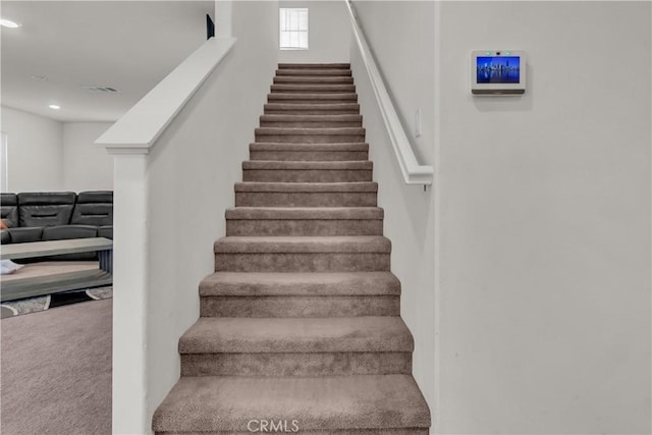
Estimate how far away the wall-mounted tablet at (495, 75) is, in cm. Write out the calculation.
Edge pixels: (471, 72), (526, 72)
Actual size ~ 19.0 cm
Size in the image = 526 - 471 = 55 px
Focal length ~ 340 px
Distance = focal length * actual size / size in the image = 340 * 19.0 / 55 = 117.5 cm
